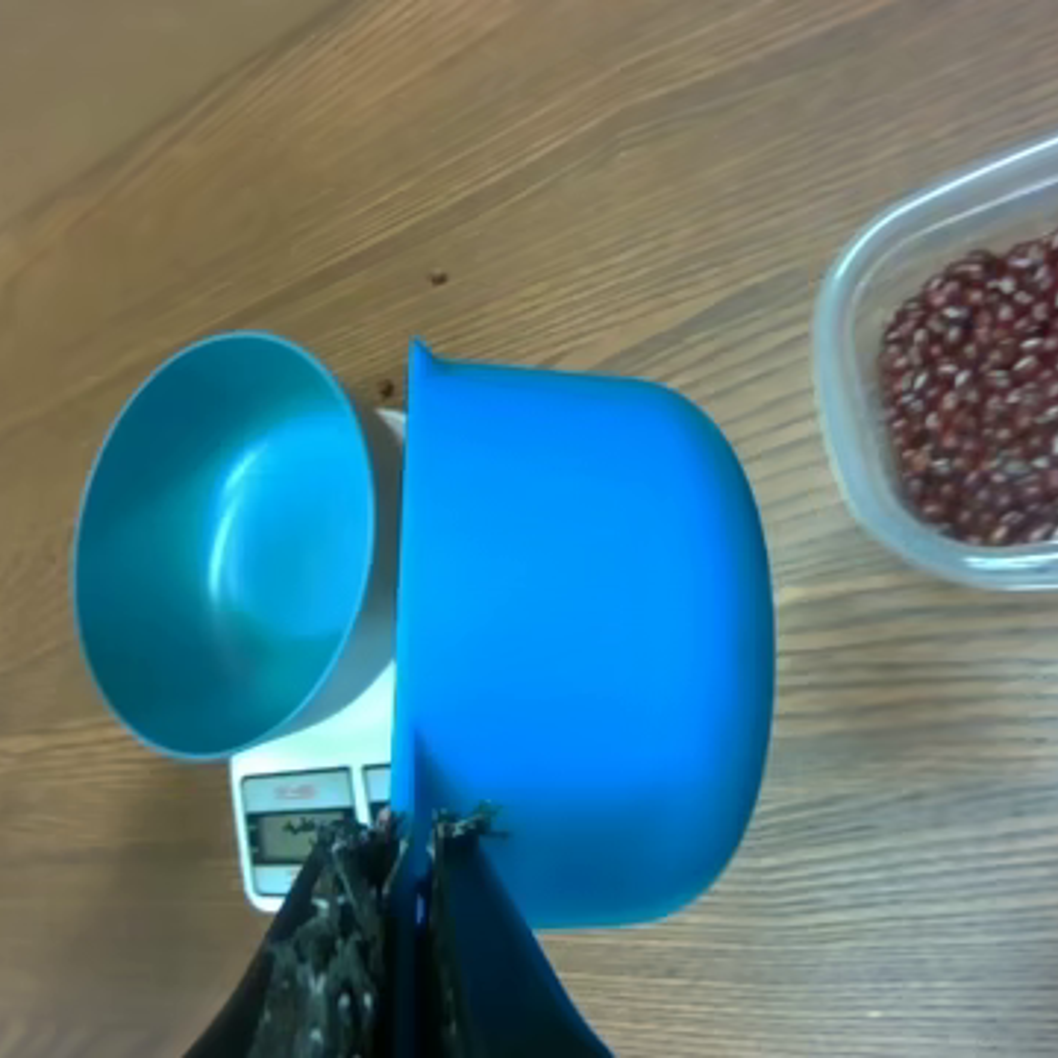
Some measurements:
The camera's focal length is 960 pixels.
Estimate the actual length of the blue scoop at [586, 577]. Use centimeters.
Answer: At its longest, the blue scoop at [586, 577] measures roughly 6.5 centimeters.
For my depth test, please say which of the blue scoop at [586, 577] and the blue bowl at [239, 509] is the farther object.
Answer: Depth comparison of the blue scoop at [586, 577] and the blue bowl at [239, 509]: the farther is the blue bowl.
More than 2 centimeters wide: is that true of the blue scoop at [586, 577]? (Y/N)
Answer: Y
